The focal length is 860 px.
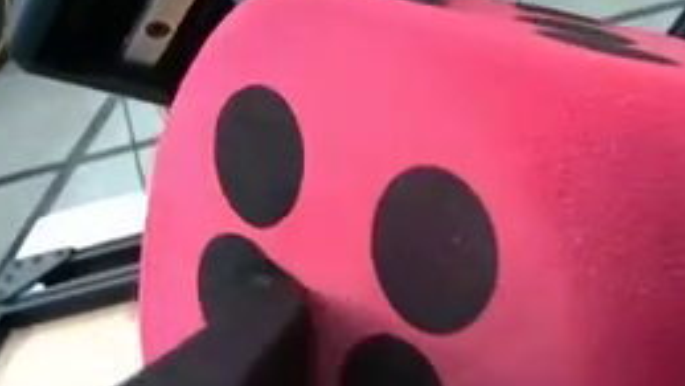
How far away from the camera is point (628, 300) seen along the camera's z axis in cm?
7.5

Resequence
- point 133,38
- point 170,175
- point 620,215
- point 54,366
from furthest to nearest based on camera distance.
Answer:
point 54,366 > point 133,38 > point 170,175 > point 620,215

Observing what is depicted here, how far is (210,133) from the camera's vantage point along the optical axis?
0.354ft

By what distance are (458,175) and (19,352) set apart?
69.2 cm

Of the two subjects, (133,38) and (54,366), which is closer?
(133,38)

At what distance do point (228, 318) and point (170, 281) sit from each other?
0.087ft

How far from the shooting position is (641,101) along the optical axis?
77mm

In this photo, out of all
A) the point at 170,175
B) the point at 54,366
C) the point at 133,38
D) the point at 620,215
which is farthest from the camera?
the point at 54,366

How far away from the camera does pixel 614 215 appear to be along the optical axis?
0.075 metres

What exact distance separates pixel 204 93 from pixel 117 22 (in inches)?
4.67

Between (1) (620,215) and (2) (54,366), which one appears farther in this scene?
(2) (54,366)

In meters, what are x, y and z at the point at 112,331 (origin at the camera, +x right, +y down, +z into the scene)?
(-0.176, 0.107, 0.696)

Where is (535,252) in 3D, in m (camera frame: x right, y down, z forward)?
(0.018, 0.005, 0.078)

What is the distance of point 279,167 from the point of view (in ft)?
0.325

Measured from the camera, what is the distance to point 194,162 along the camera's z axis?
0.362ft

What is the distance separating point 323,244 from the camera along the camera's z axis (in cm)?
9.6

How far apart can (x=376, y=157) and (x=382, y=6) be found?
0.056ft

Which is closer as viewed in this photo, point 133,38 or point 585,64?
point 585,64

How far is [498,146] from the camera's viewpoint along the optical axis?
3.14 inches

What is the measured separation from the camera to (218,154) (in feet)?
0.350

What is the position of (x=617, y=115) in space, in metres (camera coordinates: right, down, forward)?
(0.025, -0.007, 0.076)

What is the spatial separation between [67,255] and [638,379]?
0.757 m
